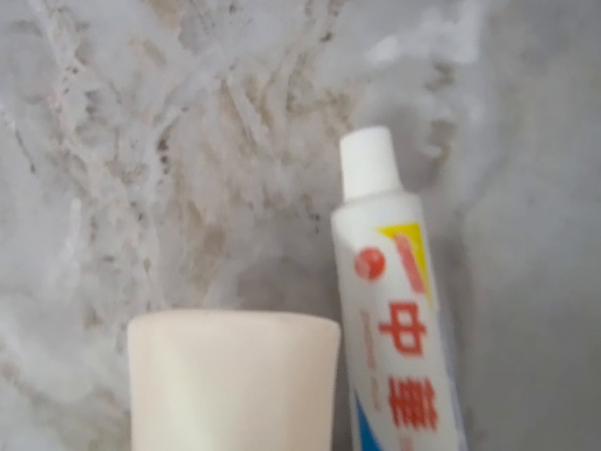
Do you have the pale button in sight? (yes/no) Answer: no
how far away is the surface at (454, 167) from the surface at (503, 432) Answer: around 56 mm
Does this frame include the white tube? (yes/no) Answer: yes
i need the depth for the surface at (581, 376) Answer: around 112 mm
